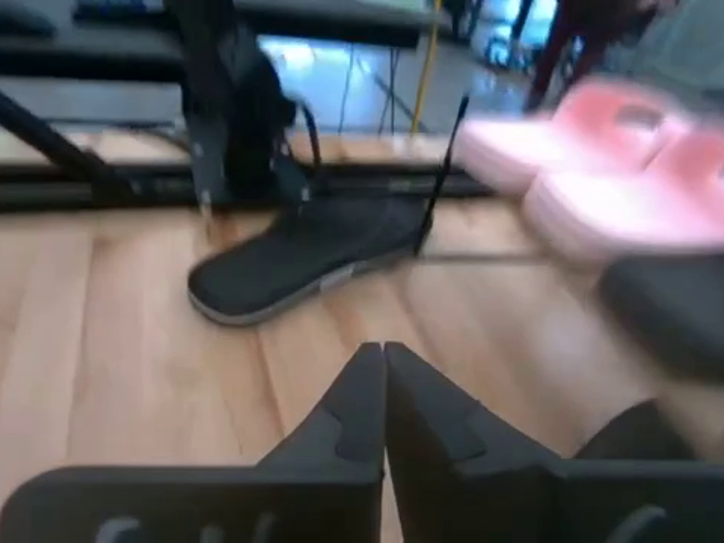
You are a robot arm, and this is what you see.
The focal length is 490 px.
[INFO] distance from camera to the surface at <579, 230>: 11.6 in.
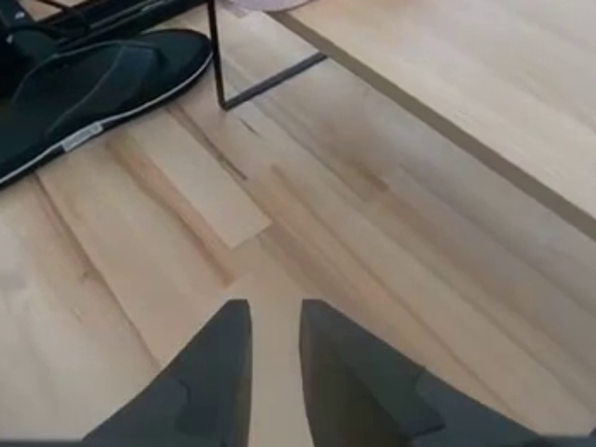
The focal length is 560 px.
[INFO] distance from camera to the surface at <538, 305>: 15.8 in.
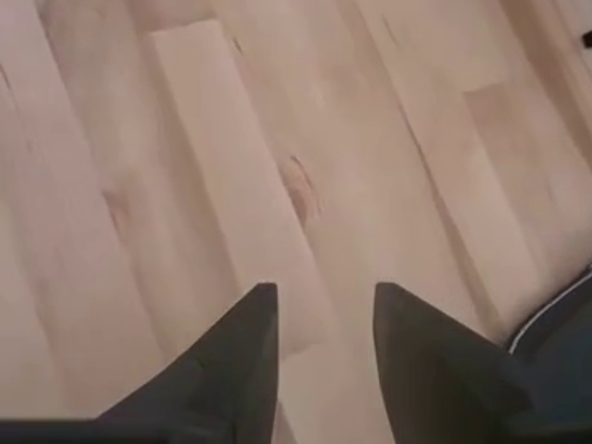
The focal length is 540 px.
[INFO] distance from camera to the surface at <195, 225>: 11.0 in.
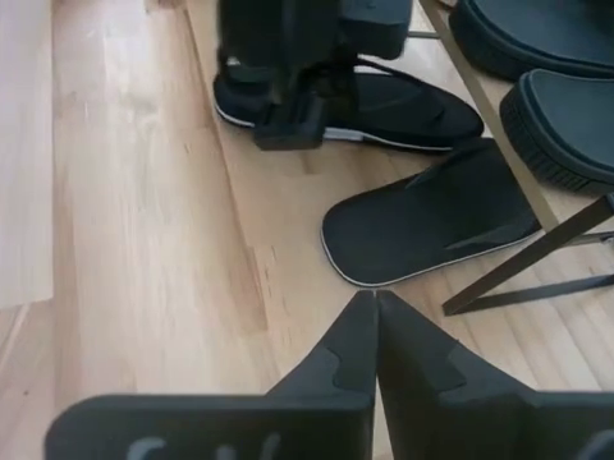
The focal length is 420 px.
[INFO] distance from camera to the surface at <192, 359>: 11.5 in.
